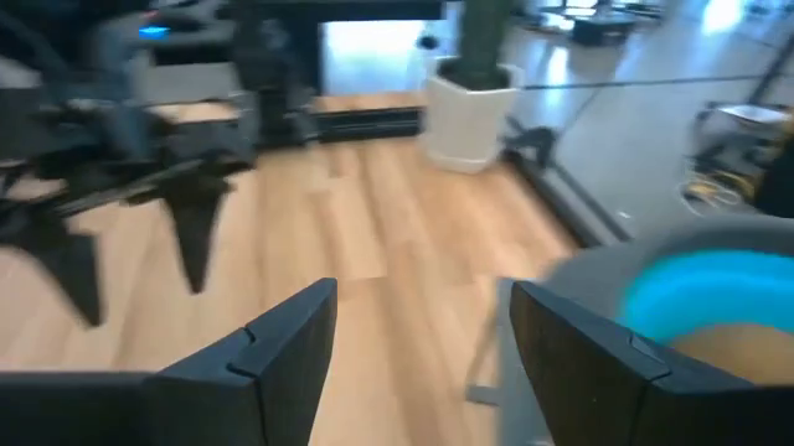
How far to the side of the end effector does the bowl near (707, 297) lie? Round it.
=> Close to 6 inches right.
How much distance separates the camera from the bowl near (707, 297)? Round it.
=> Roughly 8 inches.
